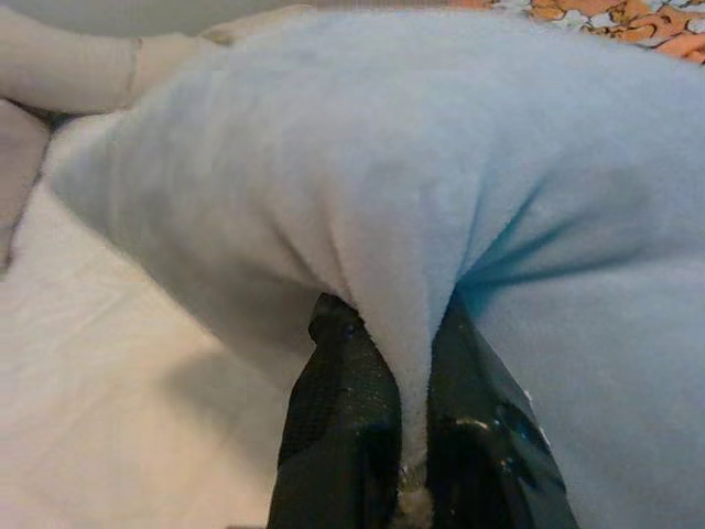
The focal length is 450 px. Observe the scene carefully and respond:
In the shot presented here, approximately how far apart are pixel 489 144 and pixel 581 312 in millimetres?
41

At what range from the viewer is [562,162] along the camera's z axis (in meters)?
0.092

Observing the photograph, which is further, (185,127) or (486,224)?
(185,127)

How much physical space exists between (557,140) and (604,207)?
0.69 inches

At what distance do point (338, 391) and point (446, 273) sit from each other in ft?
0.081

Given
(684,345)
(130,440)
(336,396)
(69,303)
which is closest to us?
(336,396)

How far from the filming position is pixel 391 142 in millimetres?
76

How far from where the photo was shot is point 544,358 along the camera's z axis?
3.75 inches

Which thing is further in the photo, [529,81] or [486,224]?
[529,81]

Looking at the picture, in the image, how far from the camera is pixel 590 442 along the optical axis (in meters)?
0.085

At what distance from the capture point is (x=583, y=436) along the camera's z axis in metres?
0.086

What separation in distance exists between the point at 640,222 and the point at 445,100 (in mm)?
51

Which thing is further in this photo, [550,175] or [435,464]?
[550,175]

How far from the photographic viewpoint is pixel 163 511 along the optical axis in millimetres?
316

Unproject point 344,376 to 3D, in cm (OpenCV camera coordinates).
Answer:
(-0.2, 1.5, 6.3)

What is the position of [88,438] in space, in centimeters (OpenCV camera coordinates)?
(-22.3, 14.3, 37.5)

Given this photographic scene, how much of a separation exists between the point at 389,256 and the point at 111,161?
0.474 feet

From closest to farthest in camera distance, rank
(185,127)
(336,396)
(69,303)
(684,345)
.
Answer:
(336,396)
(684,345)
(185,127)
(69,303)

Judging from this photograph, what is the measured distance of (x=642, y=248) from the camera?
0.098 m

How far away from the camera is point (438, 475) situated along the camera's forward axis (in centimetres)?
6.2

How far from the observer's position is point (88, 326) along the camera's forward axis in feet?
1.615

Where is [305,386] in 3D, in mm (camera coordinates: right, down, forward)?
(-7, 17, 65)

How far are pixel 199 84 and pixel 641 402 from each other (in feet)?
0.499
